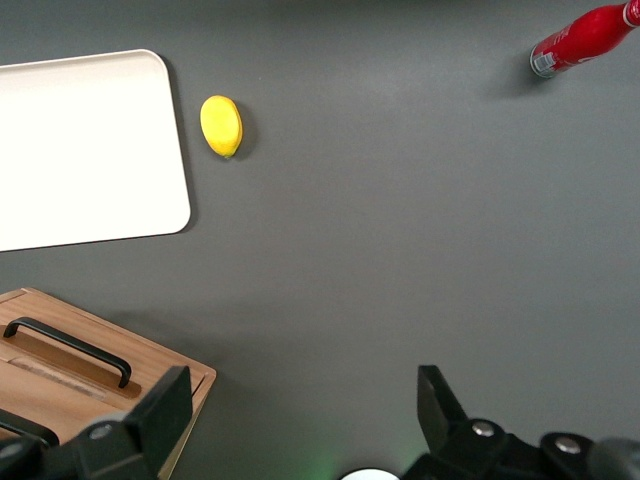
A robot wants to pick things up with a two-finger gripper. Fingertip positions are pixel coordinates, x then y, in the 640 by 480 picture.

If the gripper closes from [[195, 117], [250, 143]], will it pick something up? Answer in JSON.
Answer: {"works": true}

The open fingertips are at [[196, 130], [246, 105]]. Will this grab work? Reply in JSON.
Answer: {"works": true}

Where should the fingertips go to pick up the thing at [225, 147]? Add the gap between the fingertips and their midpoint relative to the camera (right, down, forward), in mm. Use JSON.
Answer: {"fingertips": [[199, 129], [249, 129]], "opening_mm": 74, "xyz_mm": [-147, -164, 566]}

